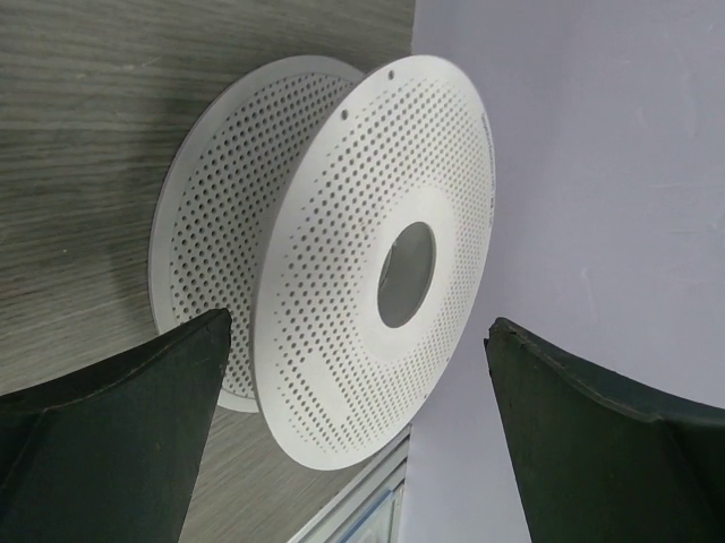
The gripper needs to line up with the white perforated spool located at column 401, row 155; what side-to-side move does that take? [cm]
Right: 1.7 cm

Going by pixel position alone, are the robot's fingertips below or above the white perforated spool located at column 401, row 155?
Below

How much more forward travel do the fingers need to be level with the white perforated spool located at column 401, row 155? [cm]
Roughly 6.7 cm

